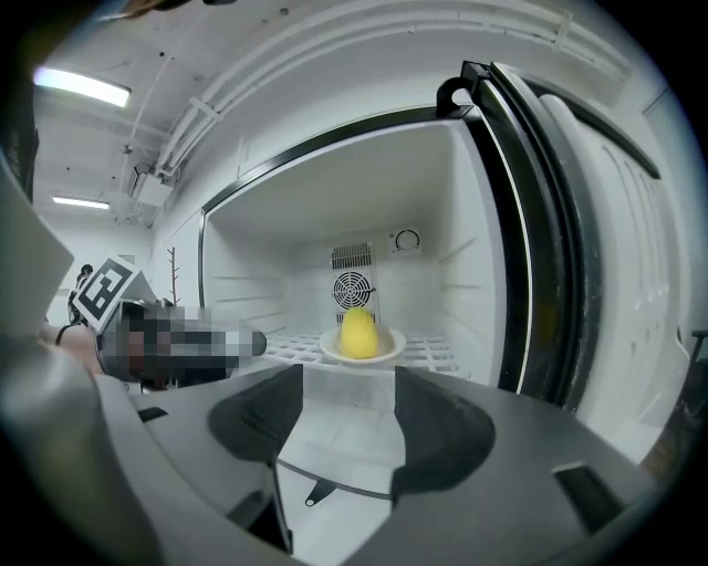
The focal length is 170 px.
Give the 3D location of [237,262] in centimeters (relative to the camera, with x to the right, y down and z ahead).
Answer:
(-21.7, -3.8, 28.4)

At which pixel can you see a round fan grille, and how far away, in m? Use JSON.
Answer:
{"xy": [352, 291], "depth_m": 0.360}

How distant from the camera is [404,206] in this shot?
26.1 centimetres

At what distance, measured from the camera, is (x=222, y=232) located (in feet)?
0.842

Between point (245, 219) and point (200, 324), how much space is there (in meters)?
0.222

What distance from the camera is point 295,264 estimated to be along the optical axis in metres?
0.414

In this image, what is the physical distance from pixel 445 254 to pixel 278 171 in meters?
0.250

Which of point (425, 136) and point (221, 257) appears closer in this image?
point (425, 136)

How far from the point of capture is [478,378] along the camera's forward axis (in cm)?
11.9

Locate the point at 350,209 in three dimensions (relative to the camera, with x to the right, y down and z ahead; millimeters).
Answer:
(-1, -127, 276)

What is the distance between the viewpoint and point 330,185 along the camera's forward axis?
205 mm

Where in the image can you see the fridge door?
(532,220)

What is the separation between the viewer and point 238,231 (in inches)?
11.20

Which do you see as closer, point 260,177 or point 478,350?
point 478,350

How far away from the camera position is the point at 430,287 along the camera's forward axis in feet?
1.013

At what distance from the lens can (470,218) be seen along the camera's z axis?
128 mm

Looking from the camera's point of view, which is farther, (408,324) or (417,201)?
(408,324)

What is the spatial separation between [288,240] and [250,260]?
111mm

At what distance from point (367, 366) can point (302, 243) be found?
1.098 ft
